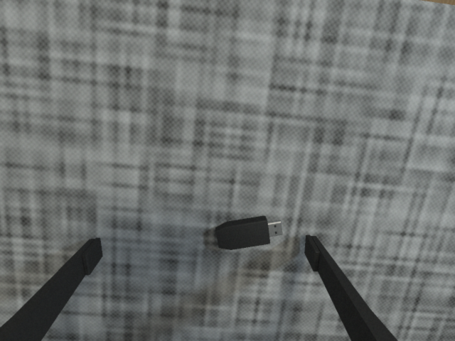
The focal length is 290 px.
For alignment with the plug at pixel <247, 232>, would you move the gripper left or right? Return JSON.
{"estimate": "right"}
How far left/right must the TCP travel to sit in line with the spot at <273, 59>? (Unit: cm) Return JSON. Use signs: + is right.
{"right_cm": 3.3}
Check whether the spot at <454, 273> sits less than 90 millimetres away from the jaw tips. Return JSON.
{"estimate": false}
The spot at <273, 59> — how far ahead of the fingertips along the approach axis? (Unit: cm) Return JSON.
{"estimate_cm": 0.6}
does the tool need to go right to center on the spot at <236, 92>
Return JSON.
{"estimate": true}
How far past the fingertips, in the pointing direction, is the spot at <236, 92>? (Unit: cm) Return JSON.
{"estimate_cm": 0.6}
